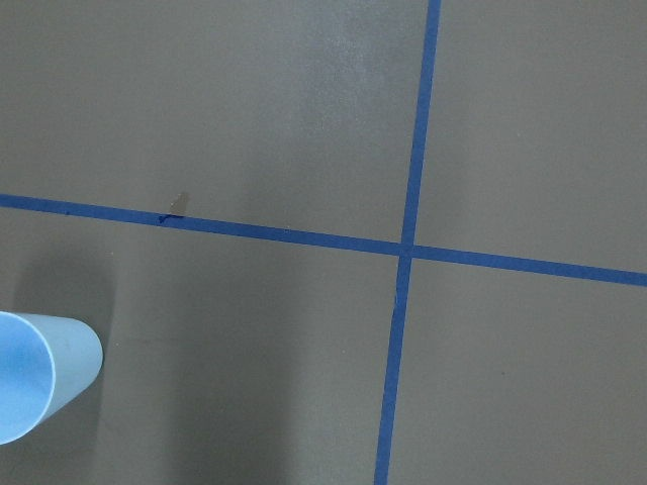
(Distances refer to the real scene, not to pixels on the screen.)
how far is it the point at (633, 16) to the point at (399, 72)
7.8 in
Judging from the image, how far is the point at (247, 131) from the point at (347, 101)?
3.3 in
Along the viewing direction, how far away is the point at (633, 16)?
14.9 in
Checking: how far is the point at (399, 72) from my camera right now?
14.7 in
